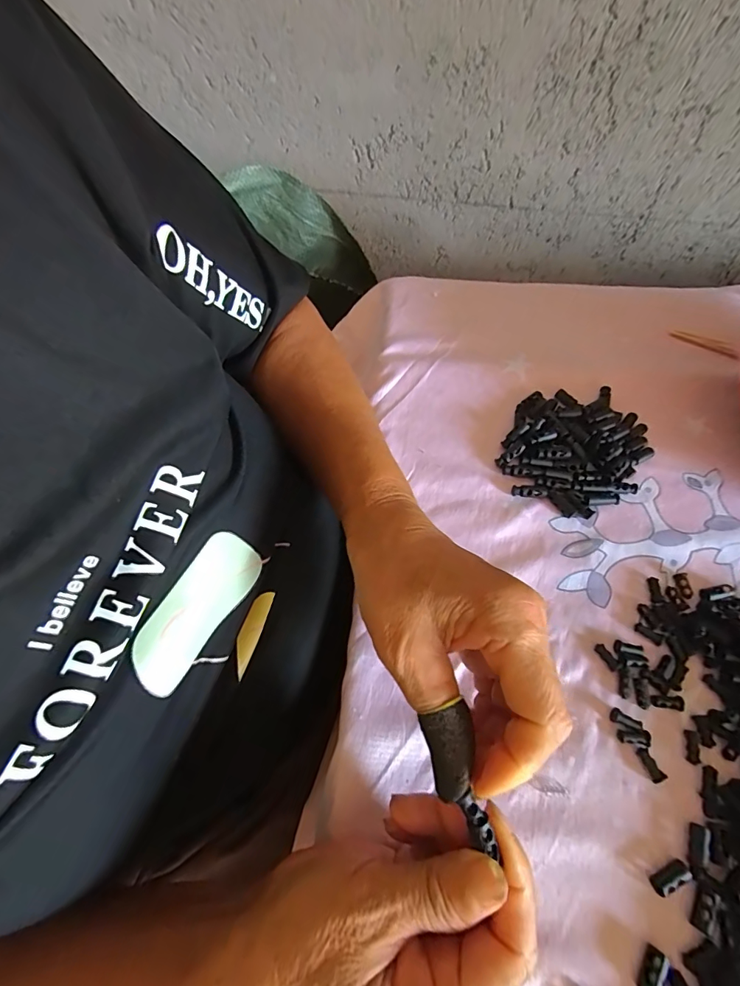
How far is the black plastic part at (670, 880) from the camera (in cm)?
21.9
